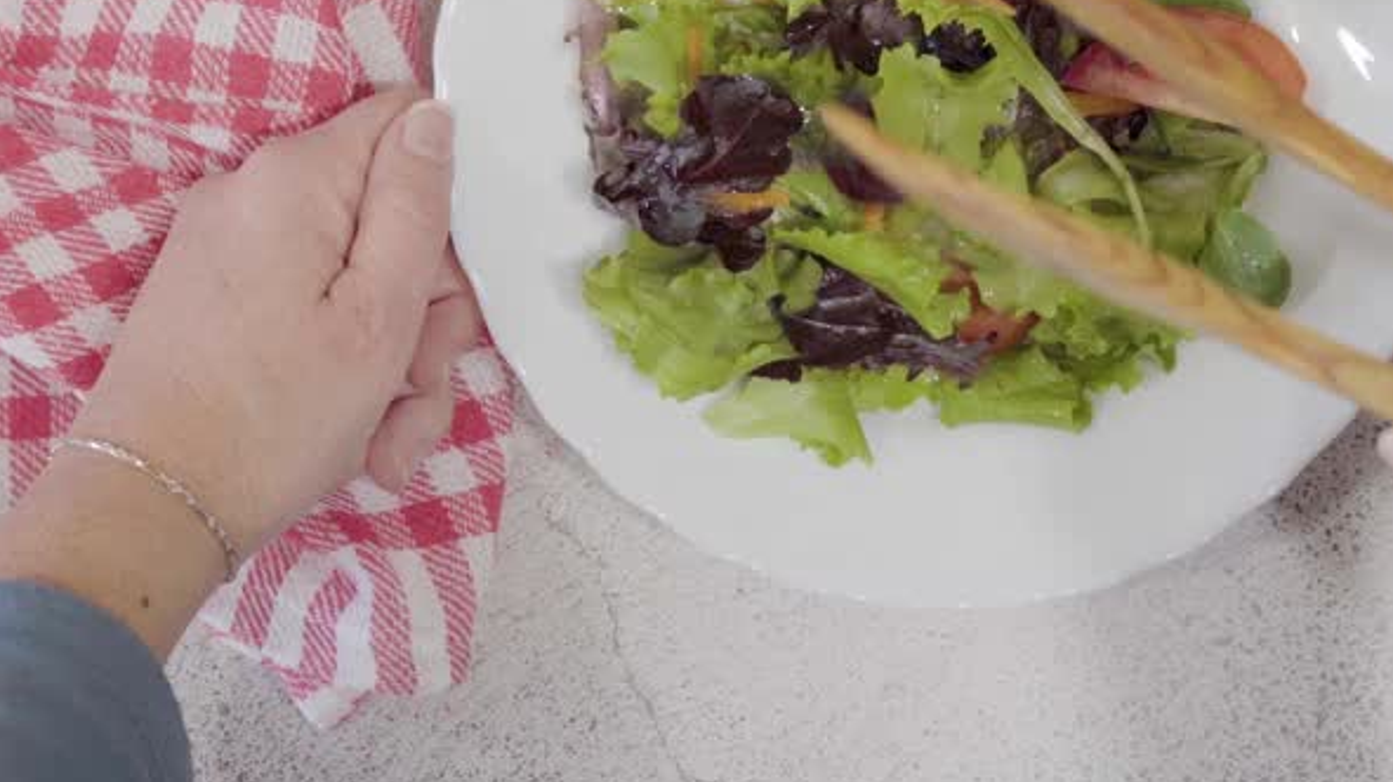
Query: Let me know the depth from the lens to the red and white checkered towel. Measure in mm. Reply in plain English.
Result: The camera's distance to the red and white checkered towel comes out to 692 millimetres.
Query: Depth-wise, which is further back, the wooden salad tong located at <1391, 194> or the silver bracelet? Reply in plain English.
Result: Out of the wooden salad tong located at <1391, 194> and the silver bracelet, the one further from the camera is the silver bracelet.
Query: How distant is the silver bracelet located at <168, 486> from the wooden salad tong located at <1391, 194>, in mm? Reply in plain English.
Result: The wooden salad tong located at <1391, 194> and the silver bracelet located at <168, 486> sit about 310 millimetres from each other.
